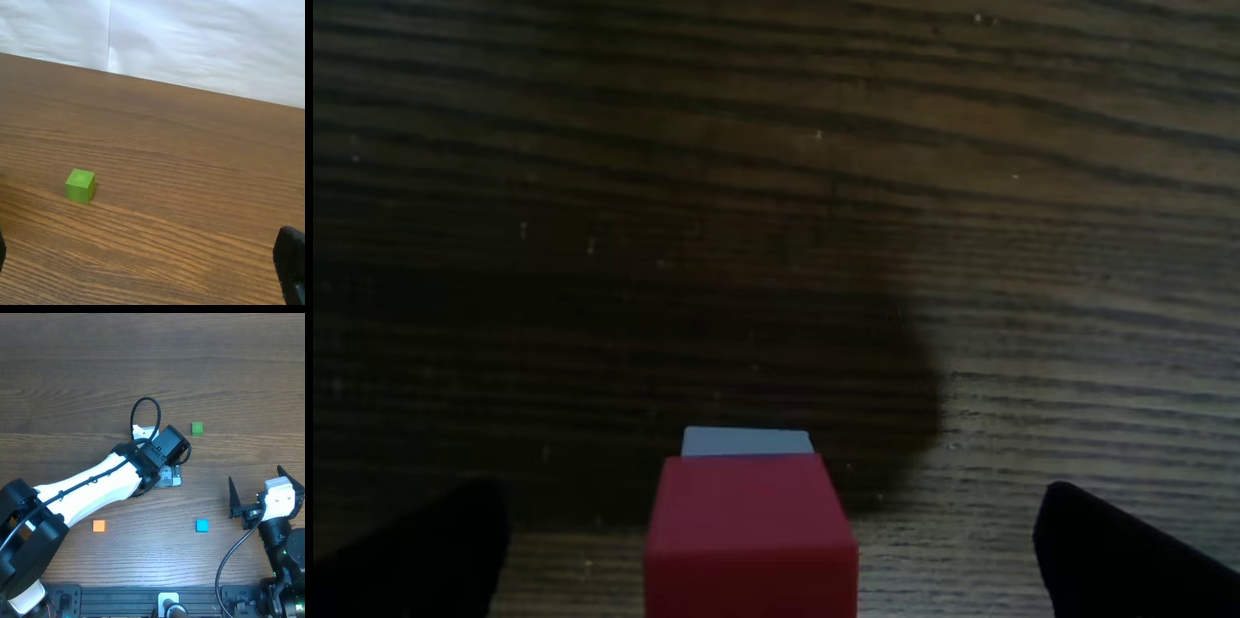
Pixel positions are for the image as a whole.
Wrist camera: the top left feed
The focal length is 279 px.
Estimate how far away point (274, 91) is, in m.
0.587
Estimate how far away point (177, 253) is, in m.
0.284
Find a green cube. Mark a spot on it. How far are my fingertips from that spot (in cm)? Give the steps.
Where the fingertips would meet: at (138, 240), depth ≈ 9.9 cm
Green cube: at (80, 186), depth ≈ 31.5 cm
Forward = object depth - fingertip depth = 31.5 - 9.9 = 21.6 cm
Right of the fingertips ≈ -6.4 cm
Down from the fingertips ≈ 0.4 cm
Total distance = √(forward² + right² + down²) = √(21.6² + (-6.4)² + 0.4²) = 22.5 cm
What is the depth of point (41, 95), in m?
0.528
